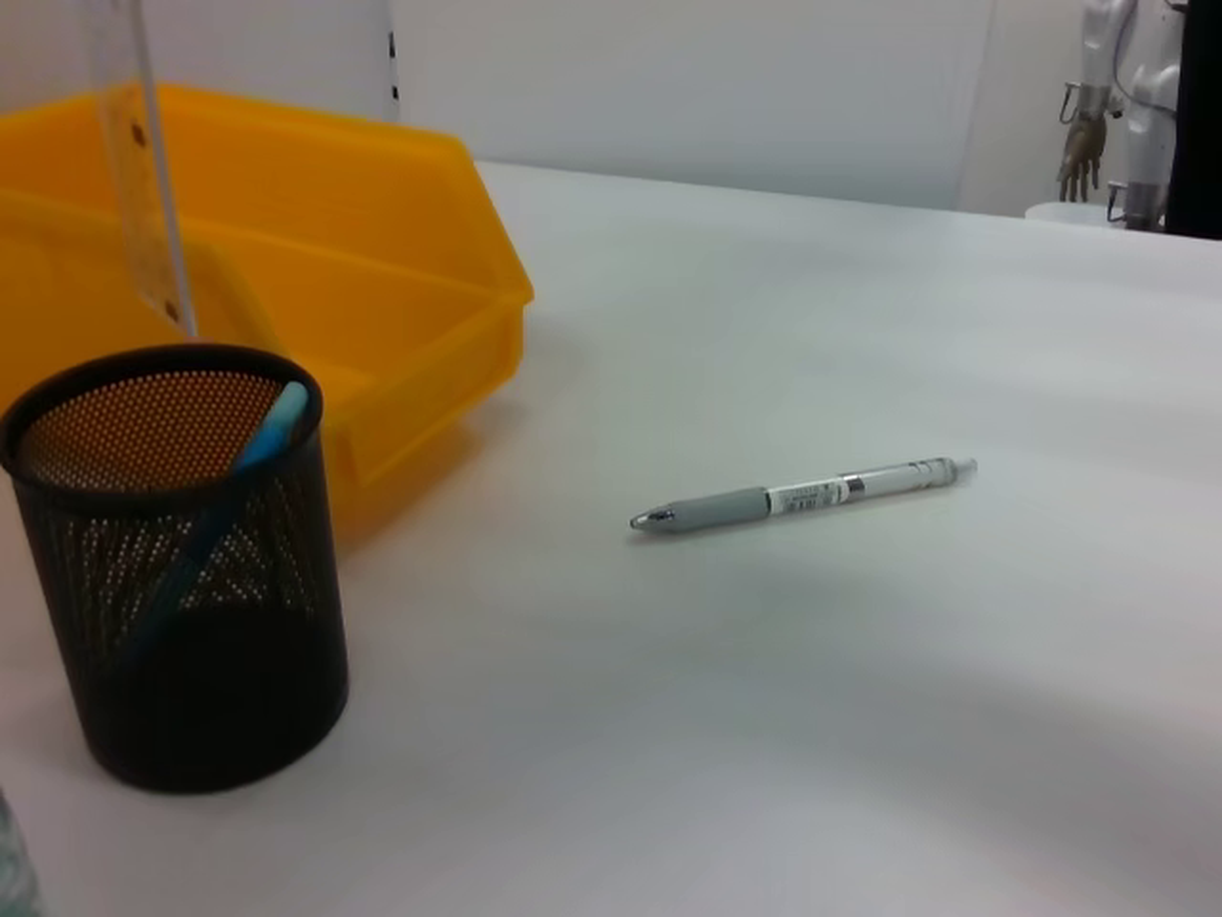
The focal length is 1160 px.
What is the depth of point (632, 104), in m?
0.808
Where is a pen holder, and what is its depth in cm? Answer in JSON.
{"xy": [182, 575], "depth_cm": 30.2}
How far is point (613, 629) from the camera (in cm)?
40.2
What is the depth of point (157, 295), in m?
0.396
